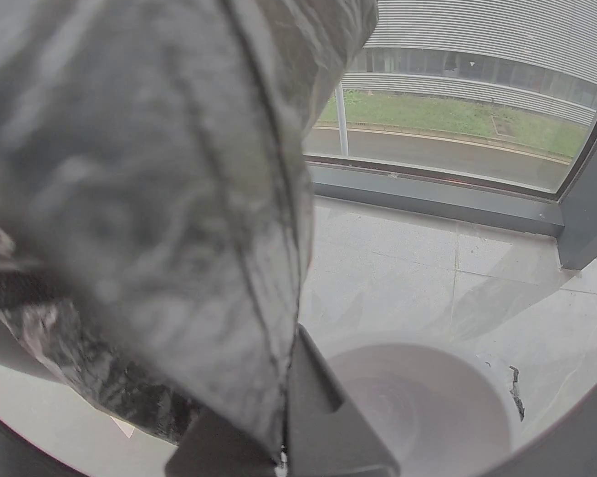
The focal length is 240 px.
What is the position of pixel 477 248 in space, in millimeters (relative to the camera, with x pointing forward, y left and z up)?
(438, -377, -34)

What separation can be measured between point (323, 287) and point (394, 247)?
0.17 m

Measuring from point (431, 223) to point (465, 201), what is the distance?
0.292 feet

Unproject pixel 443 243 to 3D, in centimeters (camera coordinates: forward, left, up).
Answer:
(46.3, -30.6, -1.8)

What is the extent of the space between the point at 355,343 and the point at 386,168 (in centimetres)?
38.7

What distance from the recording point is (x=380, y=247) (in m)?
0.49

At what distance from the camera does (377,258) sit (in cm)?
48.0

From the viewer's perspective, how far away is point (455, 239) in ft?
1.51

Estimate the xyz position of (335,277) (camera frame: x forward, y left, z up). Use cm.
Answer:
(47.8, -7.5, -7.9)

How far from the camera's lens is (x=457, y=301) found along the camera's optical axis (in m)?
0.40

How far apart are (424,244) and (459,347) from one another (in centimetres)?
21.0

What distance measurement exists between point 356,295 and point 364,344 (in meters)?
0.09

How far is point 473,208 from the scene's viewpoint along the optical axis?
436 millimetres

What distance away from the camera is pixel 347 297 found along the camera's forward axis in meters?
0.45

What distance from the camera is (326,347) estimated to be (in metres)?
0.41

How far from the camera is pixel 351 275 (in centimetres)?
47.4

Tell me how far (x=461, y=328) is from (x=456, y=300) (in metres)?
0.05

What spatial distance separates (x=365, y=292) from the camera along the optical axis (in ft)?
1.48
